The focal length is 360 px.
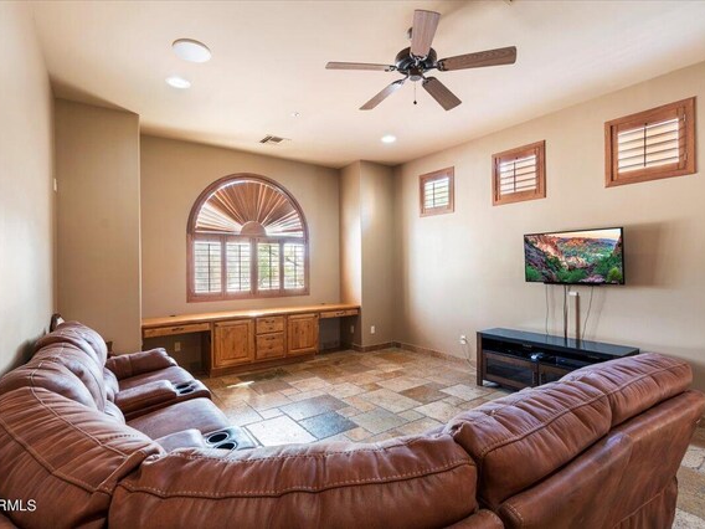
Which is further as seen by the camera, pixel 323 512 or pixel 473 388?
pixel 473 388

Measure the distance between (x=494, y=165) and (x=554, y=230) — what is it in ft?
3.91

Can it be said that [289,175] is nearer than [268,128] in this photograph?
No

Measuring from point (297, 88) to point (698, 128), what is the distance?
365 centimetres

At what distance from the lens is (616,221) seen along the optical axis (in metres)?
3.79

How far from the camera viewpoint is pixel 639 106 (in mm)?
3624

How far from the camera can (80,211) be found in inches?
147

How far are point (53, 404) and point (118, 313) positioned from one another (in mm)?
3217

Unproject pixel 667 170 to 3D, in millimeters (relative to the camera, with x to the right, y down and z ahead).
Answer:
(2935, -876, 3471)

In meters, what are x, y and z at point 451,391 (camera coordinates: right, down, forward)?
(1.13, 1.46, 4.19)

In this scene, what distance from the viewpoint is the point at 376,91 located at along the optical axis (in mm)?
3645

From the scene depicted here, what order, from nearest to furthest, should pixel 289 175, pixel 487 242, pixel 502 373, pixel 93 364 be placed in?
1. pixel 93 364
2. pixel 502 373
3. pixel 487 242
4. pixel 289 175

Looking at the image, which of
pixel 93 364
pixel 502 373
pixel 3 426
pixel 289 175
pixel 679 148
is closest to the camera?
pixel 3 426

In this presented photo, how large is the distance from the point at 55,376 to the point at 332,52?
2.87 metres

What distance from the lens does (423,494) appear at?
0.77m

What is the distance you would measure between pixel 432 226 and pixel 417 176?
0.91m

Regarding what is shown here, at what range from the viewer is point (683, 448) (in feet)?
4.84

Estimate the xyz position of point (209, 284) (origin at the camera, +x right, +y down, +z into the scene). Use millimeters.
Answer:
(-2115, 301, 5313)

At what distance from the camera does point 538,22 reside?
2678 millimetres

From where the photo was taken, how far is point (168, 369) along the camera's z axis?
3.24 m

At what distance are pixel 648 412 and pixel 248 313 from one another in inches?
183

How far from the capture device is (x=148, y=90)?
3.52 m

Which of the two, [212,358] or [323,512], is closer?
[323,512]
